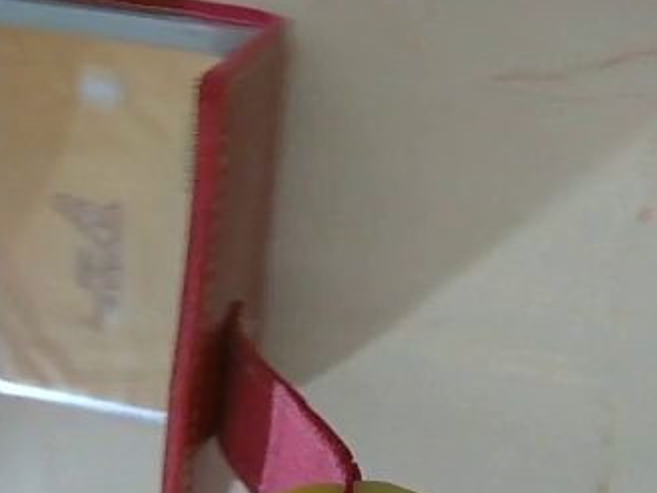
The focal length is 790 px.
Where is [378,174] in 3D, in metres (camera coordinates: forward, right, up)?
(0.176, 0.011, 0.016)

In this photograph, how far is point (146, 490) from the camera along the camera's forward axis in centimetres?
21.5

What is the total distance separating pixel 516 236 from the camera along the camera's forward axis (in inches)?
6.91

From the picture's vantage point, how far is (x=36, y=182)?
18.5 cm

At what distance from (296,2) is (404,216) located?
5.2 centimetres

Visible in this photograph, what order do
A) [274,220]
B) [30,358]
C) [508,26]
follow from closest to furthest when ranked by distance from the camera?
[508,26] < [274,220] < [30,358]

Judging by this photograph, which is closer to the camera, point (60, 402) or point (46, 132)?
point (46, 132)

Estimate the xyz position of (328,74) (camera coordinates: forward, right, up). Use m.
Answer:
(0.170, 0.000, 0.037)

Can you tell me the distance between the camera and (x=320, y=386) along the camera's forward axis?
19.6 centimetres

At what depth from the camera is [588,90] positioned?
163 millimetres

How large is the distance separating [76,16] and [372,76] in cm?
6.7

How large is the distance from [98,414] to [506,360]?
10.7 cm

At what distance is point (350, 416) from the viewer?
197 millimetres

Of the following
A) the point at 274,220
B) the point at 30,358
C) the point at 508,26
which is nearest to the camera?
the point at 508,26

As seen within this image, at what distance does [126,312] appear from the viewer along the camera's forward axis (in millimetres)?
194

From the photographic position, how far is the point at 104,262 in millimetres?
189

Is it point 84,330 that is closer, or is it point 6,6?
point 6,6

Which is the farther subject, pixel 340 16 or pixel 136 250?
pixel 136 250

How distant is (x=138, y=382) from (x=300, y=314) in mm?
48

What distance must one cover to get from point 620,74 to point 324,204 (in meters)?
0.069

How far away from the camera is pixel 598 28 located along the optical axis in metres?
0.159

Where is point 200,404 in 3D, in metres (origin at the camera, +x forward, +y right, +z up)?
(0.157, -0.025, -0.031)
